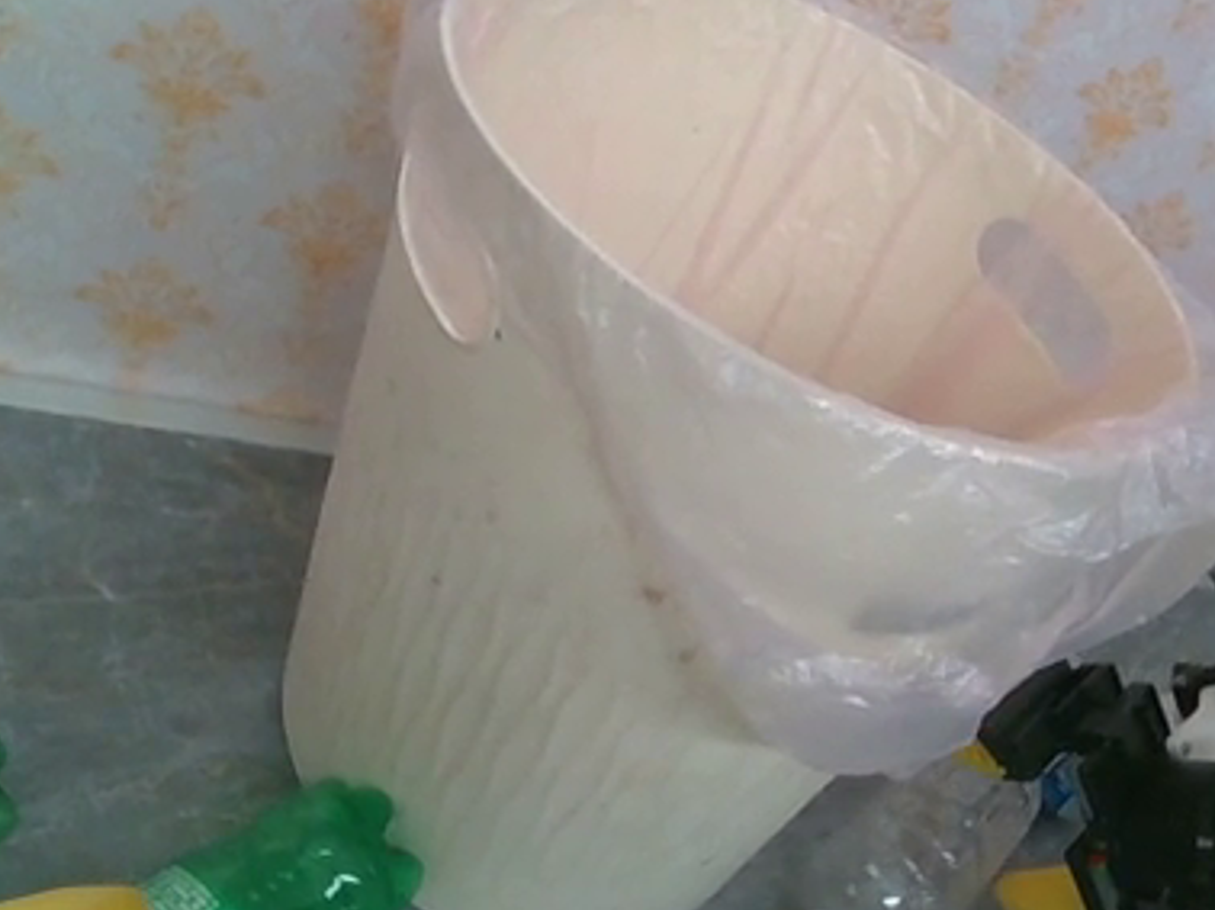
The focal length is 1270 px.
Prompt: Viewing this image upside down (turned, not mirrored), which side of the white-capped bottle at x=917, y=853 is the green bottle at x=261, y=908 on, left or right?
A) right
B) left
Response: A)

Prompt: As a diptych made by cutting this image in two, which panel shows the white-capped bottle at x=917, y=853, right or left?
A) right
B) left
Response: A)

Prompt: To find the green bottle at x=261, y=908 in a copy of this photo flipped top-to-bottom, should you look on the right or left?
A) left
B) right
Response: A)

